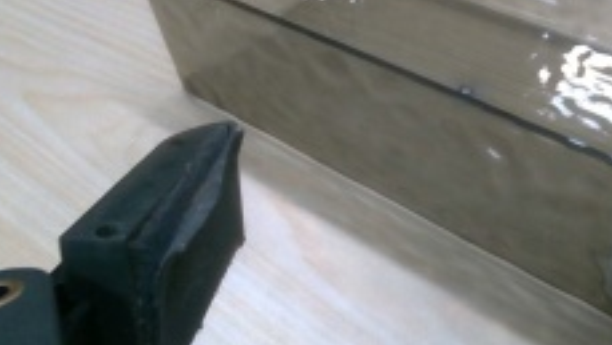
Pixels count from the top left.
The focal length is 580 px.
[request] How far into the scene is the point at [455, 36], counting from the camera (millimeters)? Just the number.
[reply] 309
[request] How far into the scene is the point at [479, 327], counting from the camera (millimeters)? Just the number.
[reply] 205
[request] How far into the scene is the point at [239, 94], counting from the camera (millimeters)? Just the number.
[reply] 269
